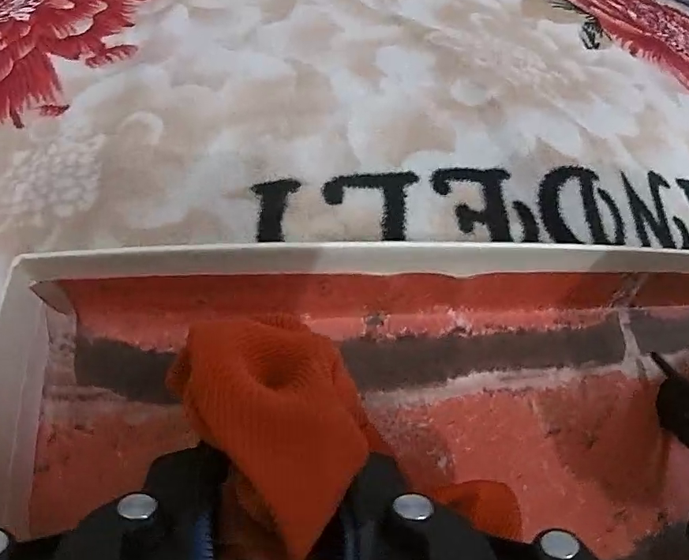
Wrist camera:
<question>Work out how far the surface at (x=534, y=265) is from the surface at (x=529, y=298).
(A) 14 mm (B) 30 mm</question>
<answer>A</answer>
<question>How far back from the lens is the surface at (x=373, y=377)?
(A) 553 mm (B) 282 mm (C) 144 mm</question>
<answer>C</answer>
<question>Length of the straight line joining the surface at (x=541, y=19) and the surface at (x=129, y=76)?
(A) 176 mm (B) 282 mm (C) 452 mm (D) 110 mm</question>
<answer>B</answer>
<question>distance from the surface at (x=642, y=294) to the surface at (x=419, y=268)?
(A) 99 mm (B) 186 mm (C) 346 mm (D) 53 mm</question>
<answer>A</answer>
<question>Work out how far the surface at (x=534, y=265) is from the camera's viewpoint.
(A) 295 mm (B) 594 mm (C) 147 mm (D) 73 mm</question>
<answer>C</answer>
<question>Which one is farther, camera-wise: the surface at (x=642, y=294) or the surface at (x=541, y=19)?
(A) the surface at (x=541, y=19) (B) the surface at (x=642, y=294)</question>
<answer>A</answer>
